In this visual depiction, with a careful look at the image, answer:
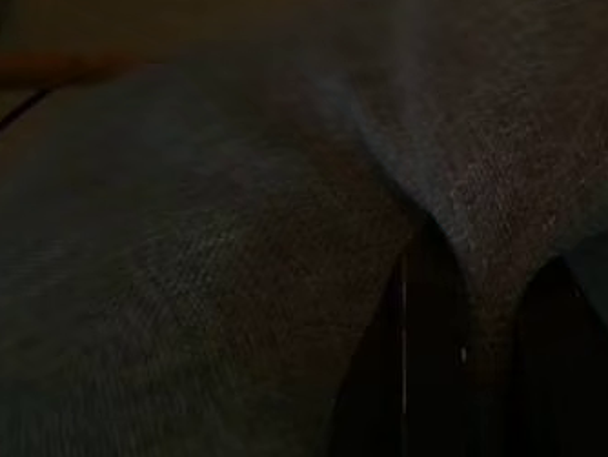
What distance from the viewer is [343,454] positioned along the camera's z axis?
7.4 centimetres

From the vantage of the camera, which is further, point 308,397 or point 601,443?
point 308,397

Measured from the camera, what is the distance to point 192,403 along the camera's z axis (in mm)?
96

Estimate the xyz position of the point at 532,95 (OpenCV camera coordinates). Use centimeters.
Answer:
(3.0, -1.7, 9.4)

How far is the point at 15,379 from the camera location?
0.101 metres

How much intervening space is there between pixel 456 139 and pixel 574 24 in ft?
0.083

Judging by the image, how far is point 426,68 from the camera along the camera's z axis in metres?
0.107

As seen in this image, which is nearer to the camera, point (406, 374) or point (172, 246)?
point (406, 374)

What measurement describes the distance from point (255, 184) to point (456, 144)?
32 mm

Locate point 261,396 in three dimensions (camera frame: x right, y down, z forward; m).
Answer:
(-0.005, 0.020, 0.096)

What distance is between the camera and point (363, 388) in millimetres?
79

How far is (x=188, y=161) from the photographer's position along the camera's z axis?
0.119 meters

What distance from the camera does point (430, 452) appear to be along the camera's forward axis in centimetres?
7.0

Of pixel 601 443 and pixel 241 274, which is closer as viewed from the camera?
pixel 601 443

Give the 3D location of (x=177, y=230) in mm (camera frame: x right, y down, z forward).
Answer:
(-17, 0, 109)

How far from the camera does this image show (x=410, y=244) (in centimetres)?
9.7

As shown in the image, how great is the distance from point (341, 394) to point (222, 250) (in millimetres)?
33

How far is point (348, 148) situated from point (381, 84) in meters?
0.011

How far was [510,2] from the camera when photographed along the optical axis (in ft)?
0.352

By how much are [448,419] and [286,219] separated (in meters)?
0.044
